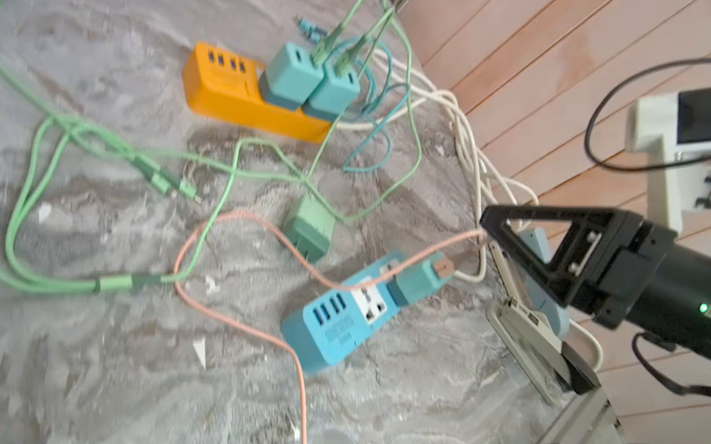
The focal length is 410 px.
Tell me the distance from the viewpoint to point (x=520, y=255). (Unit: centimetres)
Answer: 31 centimetres
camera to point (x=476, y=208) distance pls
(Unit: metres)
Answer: 0.64 metres
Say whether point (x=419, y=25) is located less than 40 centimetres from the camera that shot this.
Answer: Nope
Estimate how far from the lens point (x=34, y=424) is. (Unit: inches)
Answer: 7 inches
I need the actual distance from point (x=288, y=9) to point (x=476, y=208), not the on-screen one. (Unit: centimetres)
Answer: 36 centimetres
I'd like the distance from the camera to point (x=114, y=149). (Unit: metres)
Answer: 0.29 metres
